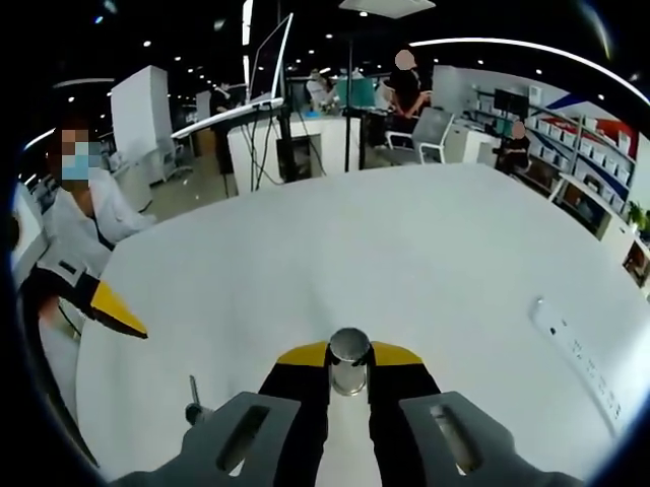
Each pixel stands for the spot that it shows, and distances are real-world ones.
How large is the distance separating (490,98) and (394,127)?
12.191 feet

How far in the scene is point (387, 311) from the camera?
18.8cm

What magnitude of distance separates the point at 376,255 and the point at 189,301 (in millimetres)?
221

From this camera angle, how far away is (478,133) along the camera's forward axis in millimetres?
2359

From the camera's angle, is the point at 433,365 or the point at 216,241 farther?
the point at 216,241

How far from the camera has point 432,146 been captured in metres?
1.606

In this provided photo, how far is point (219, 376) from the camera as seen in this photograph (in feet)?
0.433

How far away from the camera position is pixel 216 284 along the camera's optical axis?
0.211 meters

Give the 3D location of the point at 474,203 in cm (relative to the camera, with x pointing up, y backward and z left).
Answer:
(9.2, -37.4, -28.1)

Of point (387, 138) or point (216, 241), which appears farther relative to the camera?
point (387, 138)

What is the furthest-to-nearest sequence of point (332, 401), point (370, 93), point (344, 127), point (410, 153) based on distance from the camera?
point (410, 153), point (344, 127), point (370, 93), point (332, 401)

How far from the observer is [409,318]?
0.596 feet

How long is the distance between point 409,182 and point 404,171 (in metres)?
0.069

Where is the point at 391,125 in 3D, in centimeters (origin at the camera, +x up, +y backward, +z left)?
(134.1, -203.5, -58.3)

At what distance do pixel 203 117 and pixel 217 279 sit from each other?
4.651 metres

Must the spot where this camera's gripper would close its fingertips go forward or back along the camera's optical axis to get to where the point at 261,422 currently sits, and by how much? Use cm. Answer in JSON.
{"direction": "back", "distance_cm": 8.2}

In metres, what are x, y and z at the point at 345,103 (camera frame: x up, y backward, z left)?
(1.118, -1.406, -0.060)

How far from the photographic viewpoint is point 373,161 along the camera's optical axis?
2491 mm

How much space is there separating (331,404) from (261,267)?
16.4 centimetres

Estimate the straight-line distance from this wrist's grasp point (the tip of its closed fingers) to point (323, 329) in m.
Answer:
0.053

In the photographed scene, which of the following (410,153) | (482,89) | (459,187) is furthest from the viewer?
(482,89)

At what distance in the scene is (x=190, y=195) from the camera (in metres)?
2.297

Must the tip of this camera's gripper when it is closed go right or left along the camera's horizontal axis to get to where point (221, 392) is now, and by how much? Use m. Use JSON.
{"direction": "left", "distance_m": 0.095}

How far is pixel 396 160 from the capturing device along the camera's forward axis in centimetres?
176.8

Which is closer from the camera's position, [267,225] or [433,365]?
[433,365]

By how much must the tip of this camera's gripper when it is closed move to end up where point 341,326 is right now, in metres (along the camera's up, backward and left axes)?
(-0.006, -0.052, 0.001)

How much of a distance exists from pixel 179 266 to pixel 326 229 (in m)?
0.211
